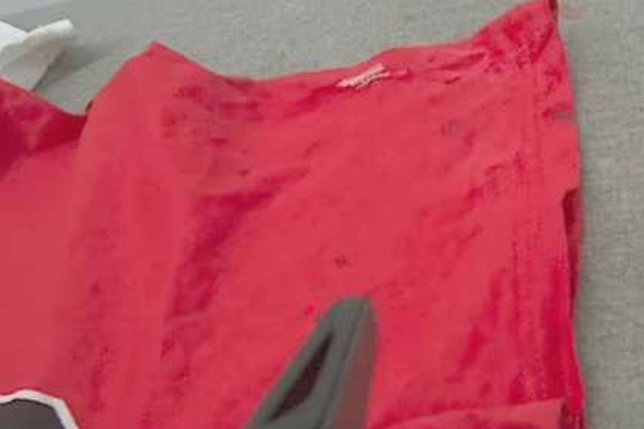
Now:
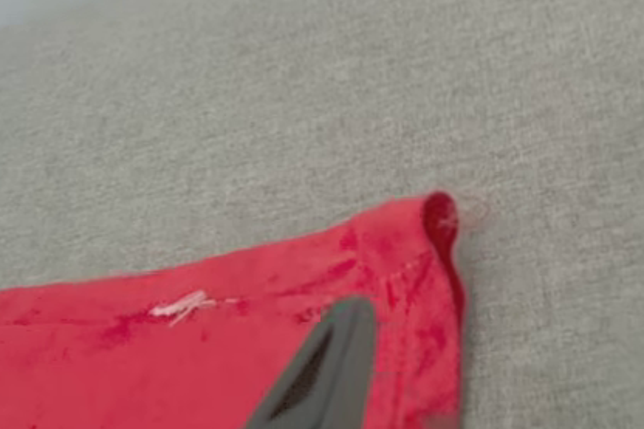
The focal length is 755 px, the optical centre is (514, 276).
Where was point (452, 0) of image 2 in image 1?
[595, 0]
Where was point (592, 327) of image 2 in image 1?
out of view
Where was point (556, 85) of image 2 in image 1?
out of view
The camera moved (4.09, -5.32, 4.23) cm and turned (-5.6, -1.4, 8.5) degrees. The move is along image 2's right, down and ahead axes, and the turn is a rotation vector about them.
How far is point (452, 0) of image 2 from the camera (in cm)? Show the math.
In image 1: (595, 0)
Lens distortion: small
With the camera's turn undone = (595, 0) rotated by (5.6, 1.4, -8.5) degrees = (568, -98)
Parallax in x = 568 - 452 = 116 px
Pixels from centre = 568 - 514 = 54 px
Depth = (focal length * move right - pixels from centre * move ahead) / parallax = (755 * 4.09 - 54 * 4.23) / 116 = (3087.95 - 228.42) / 116 = 2859.53 / 116 = 24.7 cm
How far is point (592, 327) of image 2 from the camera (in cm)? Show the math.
In image 1: out of view, so can't triangulate
Estimated depth ~ 16.4 cm
